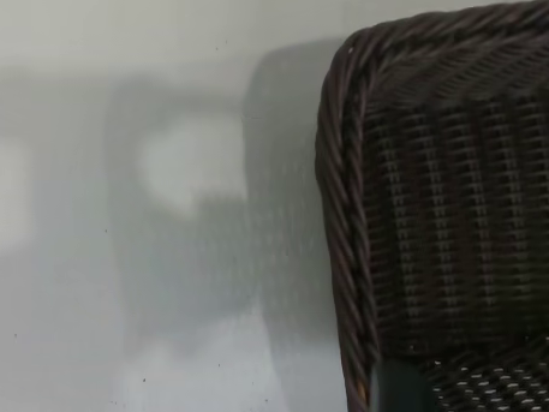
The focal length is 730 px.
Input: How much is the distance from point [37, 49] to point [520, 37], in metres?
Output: 0.206
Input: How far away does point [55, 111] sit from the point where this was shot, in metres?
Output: 0.340
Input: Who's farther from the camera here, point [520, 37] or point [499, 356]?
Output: point [499, 356]
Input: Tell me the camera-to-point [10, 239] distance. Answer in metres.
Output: 0.338
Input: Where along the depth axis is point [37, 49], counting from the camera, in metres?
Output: 0.337
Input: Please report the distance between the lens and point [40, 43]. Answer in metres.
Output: 0.337
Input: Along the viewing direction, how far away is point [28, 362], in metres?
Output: 0.342
